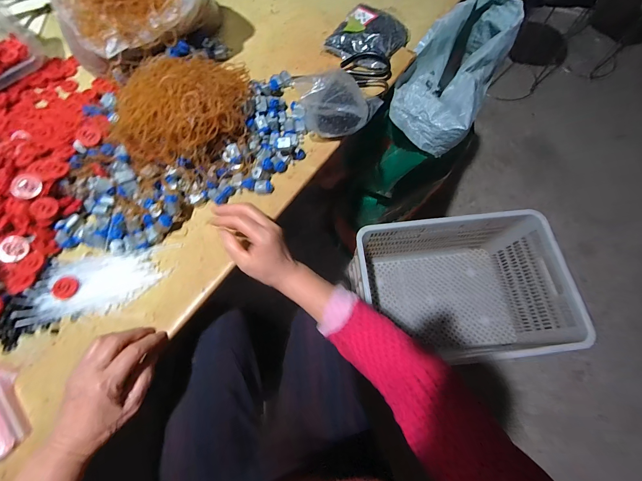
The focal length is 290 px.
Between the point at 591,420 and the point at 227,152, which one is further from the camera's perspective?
the point at 591,420

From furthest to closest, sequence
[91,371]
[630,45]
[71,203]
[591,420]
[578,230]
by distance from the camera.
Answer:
[630,45] > [578,230] > [591,420] > [71,203] > [91,371]

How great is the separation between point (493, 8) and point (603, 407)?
1.254 metres

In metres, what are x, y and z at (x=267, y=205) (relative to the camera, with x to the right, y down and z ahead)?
(-0.086, -0.057, 0.468)

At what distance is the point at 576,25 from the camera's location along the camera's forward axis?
4.722 ft

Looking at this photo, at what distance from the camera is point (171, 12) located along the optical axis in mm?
470

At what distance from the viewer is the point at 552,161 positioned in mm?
1276

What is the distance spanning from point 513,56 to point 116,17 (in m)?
1.786

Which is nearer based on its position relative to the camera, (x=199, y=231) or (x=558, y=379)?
(x=199, y=231)

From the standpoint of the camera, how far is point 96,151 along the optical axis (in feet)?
1.477

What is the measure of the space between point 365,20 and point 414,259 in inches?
32.60

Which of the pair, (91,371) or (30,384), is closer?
(91,371)

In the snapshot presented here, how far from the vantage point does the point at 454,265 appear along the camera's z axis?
1.151 meters

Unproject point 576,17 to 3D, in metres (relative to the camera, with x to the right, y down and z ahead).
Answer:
(1.234, -1.076, 1.400)

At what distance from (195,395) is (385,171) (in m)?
0.589

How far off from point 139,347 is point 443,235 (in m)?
0.922

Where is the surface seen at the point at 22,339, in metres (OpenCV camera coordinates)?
(-0.406, 0.135, 0.397)

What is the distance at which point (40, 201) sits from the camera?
16.96 inches

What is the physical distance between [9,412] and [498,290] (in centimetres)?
129.2

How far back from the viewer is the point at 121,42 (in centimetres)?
49.7

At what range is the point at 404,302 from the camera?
1.099 metres

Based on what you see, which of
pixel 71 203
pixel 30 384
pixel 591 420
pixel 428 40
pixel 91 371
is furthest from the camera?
pixel 591 420

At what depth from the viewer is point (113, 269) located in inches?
16.68
